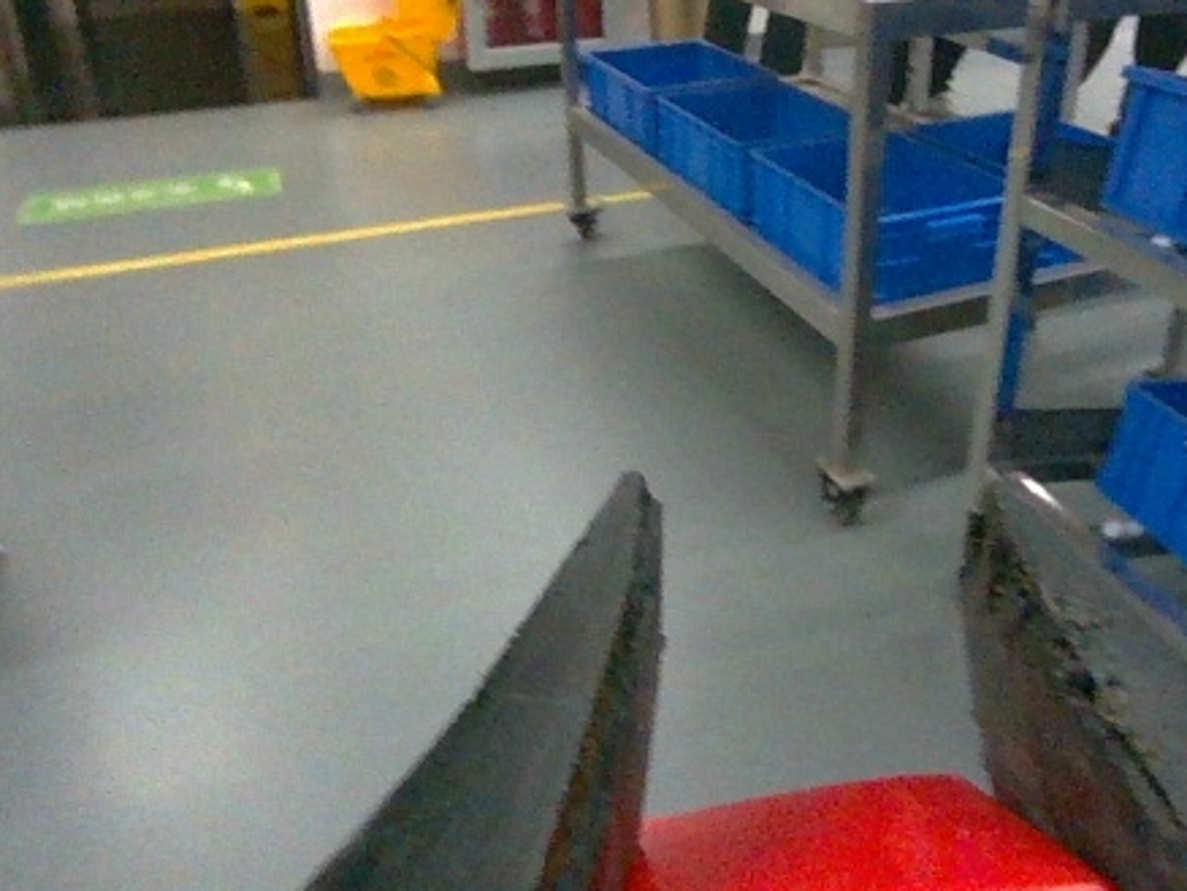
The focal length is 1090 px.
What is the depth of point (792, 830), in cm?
7.7
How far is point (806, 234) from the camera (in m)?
1.902
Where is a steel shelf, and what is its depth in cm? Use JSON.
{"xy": [1050, 33], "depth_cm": 131.2}
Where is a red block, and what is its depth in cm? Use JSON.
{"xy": [865, 862], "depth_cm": 7.1}
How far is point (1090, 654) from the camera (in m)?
0.071
